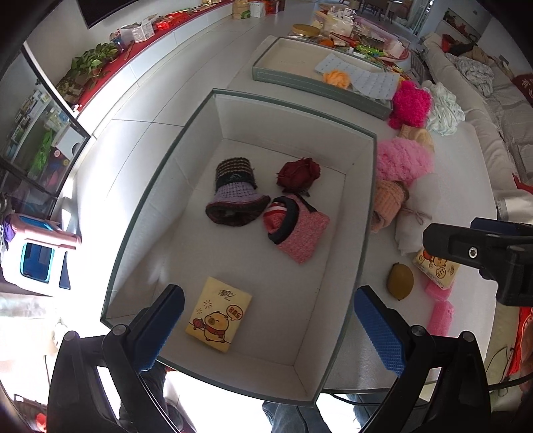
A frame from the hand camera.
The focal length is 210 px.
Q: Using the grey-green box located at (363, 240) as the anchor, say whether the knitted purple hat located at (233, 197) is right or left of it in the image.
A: Left
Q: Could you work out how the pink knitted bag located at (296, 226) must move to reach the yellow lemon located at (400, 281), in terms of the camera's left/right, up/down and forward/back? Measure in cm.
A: 15.4 cm right, 7.7 cm down and 2.1 cm forward
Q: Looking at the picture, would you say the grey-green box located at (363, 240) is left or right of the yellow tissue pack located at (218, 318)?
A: Right
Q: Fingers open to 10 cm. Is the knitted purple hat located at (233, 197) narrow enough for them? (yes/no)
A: Yes
